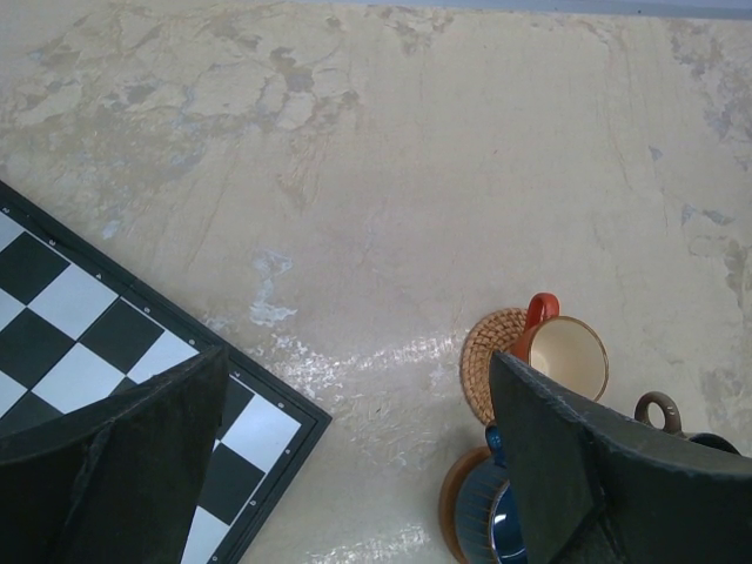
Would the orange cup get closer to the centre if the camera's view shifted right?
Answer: yes
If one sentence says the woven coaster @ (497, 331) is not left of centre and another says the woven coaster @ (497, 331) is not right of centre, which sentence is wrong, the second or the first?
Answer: the second
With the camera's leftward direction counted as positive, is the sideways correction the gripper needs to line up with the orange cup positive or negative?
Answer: negative
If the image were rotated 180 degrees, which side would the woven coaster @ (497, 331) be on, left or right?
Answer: left
